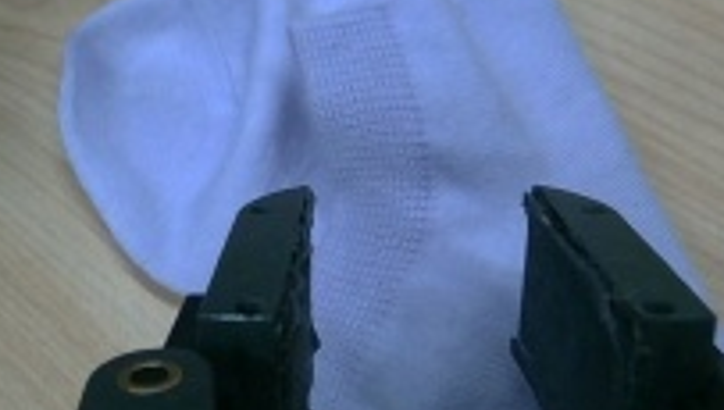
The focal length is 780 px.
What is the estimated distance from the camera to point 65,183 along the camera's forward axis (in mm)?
149

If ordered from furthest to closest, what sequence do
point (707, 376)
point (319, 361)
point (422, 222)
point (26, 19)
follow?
point (26, 19), point (422, 222), point (319, 361), point (707, 376)

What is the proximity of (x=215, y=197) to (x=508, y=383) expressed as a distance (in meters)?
0.066

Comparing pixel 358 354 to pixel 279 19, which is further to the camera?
pixel 279 19

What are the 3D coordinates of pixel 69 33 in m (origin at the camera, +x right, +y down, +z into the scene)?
(-0.063, -0.037, 0.167)

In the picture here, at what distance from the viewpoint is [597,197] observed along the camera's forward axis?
0.117 m

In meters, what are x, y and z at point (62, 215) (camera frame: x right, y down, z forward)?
(-0.057, 0.002, 0.146)

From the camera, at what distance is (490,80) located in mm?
127

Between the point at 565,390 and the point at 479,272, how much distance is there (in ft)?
0.120

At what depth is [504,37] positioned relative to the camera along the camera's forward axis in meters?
0.143

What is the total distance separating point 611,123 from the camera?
0.138m

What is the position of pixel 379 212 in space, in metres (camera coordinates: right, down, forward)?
(0.003, 0.001, 0.125)

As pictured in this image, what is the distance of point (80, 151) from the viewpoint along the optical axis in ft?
0.472

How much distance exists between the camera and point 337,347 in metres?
0.109

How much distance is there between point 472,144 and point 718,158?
53 millimetres

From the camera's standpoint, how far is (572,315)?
8.1cm

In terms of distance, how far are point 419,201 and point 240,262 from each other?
0.161 ft

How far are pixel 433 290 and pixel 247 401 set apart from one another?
0.050 meters

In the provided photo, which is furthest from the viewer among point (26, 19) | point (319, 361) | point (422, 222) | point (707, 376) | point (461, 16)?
point (26, 19)

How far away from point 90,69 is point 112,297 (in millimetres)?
46

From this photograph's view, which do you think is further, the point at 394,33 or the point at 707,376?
the point at 394,33

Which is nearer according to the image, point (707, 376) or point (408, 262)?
point (707, 376)

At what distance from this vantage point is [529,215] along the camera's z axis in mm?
92
